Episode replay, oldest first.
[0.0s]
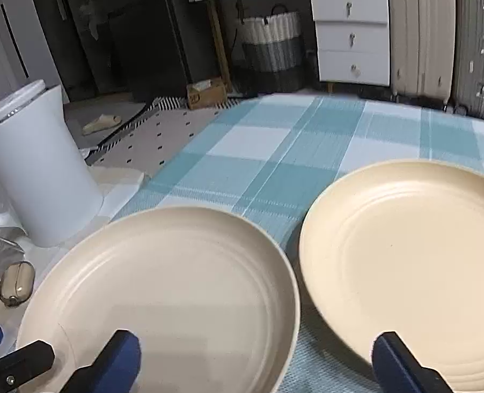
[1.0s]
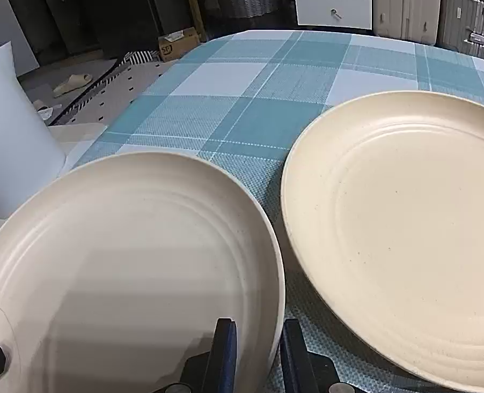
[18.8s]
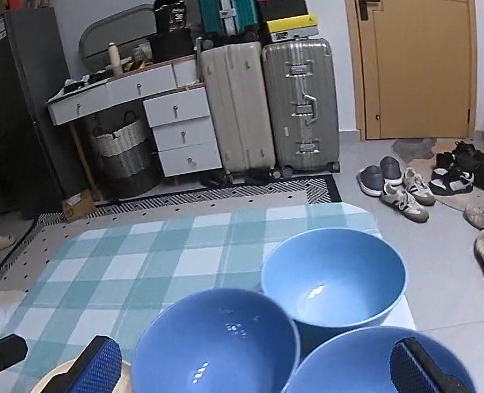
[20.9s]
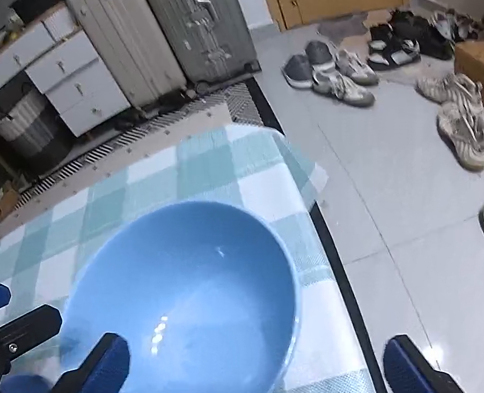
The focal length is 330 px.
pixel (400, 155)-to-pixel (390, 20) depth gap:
48.2 cm
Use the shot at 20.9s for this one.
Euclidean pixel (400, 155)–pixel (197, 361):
99.1 cm
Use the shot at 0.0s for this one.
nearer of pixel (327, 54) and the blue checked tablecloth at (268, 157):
The blue checked tablecloth at (268, 157)
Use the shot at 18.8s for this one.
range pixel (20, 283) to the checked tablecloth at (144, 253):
140.8 cm
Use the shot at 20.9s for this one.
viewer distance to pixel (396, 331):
65.6 cm
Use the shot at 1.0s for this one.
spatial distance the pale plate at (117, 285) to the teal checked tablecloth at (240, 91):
20.1 cm
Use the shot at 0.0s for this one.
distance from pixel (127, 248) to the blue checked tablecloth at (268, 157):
18.0 cm
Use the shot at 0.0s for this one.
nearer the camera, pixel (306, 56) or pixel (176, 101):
Pixel (306, 56)
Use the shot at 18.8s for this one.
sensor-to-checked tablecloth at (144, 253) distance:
67.1 cm
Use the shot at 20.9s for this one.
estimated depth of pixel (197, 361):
24.7 cm
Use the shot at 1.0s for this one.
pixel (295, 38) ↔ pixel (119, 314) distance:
36.2 cm
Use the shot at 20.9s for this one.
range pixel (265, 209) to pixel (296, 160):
12.0 cm
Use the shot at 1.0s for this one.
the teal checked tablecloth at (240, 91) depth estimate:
29.0 cm
